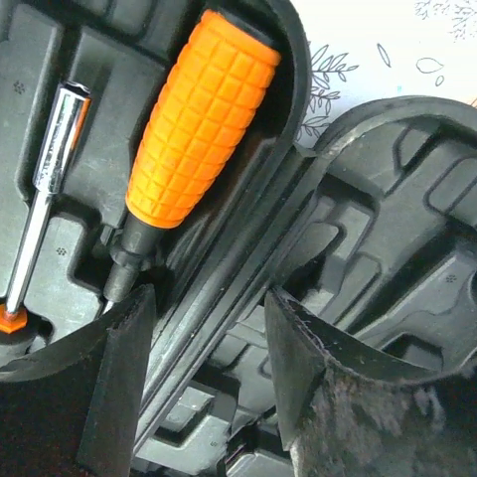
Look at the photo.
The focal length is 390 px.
If the arm must grab whichever item is horizontally nearer the left edge of the image, which does it take, the steel-shafted driver located at column 49, row 190 or the hinge ridge? Return JSON.
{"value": "the steel-shafted driver"}
In the camera's view, which way would the steel-shafted driver located at column 49, row 190 need to slide to line up with the hinge ridge: right or left? Return JSON.
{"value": "right"}
